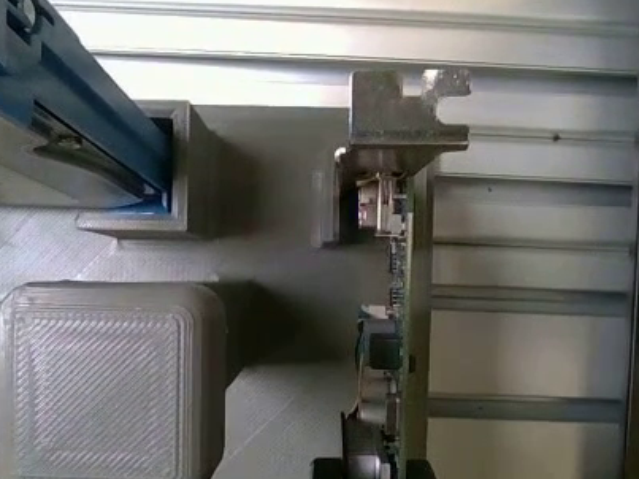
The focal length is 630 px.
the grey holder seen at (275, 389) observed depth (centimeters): 22
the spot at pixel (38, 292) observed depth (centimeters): 8
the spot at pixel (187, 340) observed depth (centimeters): 8
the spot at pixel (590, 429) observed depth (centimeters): 22
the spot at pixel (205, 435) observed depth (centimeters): 8
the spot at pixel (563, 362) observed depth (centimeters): 22
